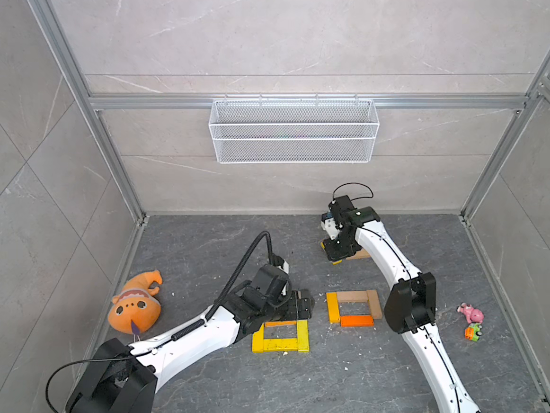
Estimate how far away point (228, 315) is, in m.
0.597
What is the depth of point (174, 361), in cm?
48.4
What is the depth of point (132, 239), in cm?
122.6
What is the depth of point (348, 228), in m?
0.851
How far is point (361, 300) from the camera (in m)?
0.998
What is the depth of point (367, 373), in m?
0.876
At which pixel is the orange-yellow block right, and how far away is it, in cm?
(334, 308), 98.4 cm
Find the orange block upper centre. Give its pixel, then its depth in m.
(354, 320), 0.966 m
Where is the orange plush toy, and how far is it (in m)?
(136, 311), 0.884 m
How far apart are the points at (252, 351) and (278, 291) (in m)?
0.302
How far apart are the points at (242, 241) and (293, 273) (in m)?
0.216
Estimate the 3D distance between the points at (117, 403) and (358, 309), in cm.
70.1
